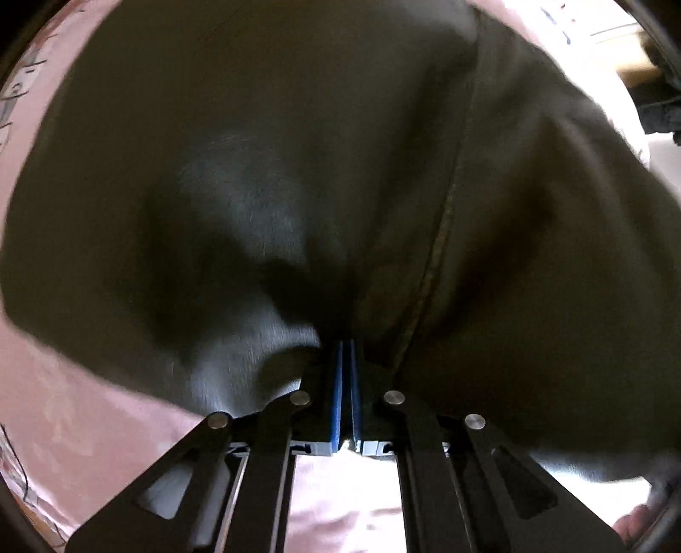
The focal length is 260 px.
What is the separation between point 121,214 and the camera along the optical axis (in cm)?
9.3

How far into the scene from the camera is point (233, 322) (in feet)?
0.375

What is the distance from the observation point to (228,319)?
11.4cm
